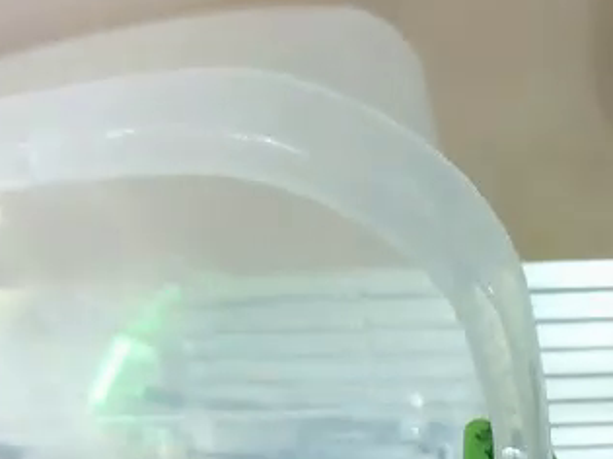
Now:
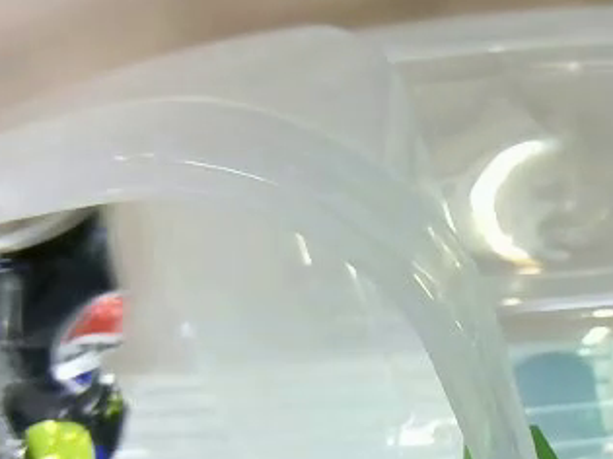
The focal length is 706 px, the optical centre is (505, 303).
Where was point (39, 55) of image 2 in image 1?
out of view
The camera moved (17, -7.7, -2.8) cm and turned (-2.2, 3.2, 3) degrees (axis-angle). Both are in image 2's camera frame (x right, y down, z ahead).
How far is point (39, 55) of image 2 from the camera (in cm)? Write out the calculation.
Match in image 1: out of view, so can't triangulate
Depth: about 28.7 cm
